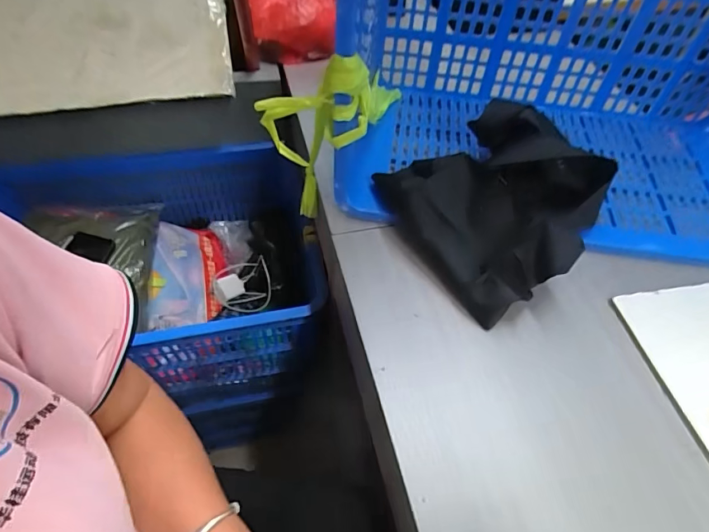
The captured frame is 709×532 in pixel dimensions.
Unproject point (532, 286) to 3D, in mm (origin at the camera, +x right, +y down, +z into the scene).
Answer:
(202, 24, 504)

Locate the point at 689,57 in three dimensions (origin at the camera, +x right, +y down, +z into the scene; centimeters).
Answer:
(50.0, -31.2, 66.4)

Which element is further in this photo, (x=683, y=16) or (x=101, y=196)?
(x=101, y=196)

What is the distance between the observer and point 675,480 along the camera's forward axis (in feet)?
1.365

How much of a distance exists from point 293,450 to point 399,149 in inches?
29.48

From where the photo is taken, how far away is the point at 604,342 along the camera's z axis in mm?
501

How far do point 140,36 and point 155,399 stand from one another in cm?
72.0

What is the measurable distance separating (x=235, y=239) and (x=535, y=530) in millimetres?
816

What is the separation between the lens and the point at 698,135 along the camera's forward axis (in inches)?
28.53

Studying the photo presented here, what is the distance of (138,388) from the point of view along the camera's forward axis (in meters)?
0.385

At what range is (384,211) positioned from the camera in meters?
0.589

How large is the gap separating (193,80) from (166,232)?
1.084 feet

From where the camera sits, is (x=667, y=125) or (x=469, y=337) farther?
(x=667, y=125)

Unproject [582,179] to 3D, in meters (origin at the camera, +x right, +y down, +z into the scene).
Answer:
(0.289, -0.110, 0.563)

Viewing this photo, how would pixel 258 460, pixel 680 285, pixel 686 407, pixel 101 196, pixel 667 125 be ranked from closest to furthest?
pixel 686 407, pixel 680 285, pixel 667 125, pixel 101 196, pixel 258 460

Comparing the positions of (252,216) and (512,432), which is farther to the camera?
(252,216)

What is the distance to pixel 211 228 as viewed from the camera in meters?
0.978

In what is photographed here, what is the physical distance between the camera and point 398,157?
665 millimetres

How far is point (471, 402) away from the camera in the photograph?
464 millimetres

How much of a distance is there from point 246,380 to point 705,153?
86.5 centimetres

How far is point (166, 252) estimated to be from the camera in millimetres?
904

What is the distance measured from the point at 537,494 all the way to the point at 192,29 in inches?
35.40

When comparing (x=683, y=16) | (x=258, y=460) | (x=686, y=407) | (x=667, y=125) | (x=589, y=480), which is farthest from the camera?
(x=258, y=460)
